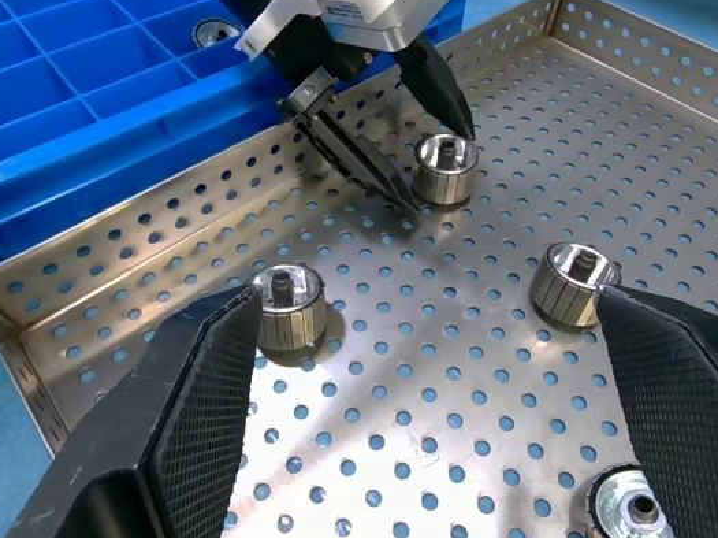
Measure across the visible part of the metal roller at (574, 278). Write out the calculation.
True size ≈ 3.5 cm
Edges: (552, 317), (592, 249)
Size in the image = √((592 − 552)² + (317 − 249)²) = 79 px
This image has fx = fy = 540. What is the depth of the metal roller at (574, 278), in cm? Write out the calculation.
Depth = focal length × true size / size in the image = 540 × 3.5 / 79 = 23.9 cm
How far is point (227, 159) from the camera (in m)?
0.260
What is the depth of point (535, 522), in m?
0.194
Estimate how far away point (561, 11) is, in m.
0.386
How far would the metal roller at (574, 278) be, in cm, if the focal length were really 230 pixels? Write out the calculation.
Depth = focal length × true size / size in the image = 230 × 3.5 / 79 = 10.2 cm
